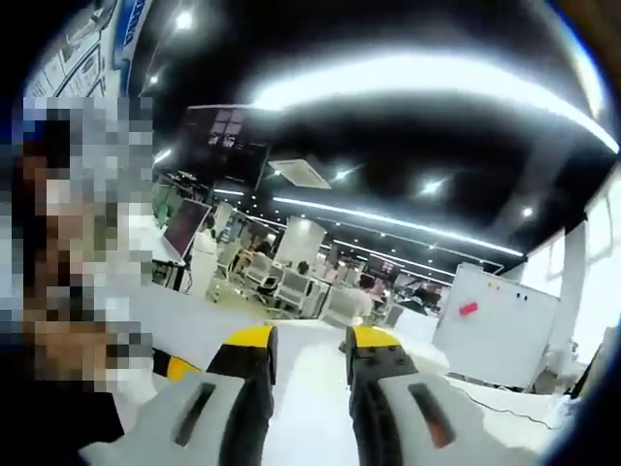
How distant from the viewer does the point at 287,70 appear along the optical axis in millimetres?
1695

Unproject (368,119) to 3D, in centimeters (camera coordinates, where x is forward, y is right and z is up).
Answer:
(214.3, 69.7, 142.2)

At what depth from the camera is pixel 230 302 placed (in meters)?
2.974

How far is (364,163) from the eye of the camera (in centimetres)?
303.8

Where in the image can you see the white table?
(309,416)

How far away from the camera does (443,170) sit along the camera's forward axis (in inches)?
91.52

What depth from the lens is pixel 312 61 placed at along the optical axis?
1515 mm

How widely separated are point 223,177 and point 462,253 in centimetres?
522.5

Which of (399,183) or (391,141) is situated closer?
(391,141)

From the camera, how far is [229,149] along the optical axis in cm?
72.3

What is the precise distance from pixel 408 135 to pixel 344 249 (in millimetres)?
3006

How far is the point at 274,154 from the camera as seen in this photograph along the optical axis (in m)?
3.530

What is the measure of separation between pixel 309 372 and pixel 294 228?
4.374 metres

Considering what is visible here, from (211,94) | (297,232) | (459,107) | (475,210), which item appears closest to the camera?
(459,107)

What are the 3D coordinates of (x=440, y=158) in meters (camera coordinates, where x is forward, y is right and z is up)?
(2.172, 1.703, 1.023)

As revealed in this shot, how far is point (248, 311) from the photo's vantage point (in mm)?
2996

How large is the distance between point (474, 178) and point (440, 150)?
696mm

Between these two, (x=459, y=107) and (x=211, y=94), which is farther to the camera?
(x=211, y=94)

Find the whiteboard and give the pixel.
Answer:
(495, 330)
